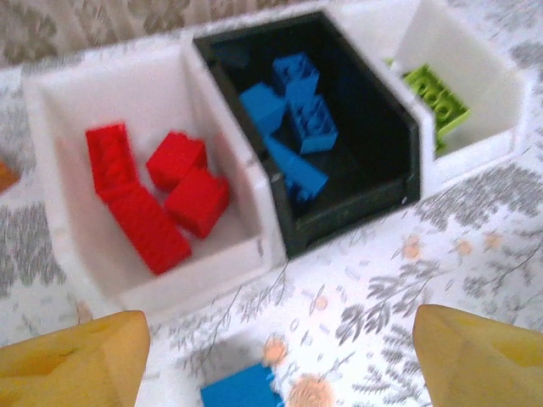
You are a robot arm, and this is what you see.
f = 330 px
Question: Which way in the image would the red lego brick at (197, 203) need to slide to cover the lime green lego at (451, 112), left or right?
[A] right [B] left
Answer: [A]

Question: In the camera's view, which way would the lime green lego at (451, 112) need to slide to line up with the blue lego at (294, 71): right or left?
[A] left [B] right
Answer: [A]

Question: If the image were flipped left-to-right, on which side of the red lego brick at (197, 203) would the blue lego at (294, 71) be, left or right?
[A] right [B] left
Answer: [B]

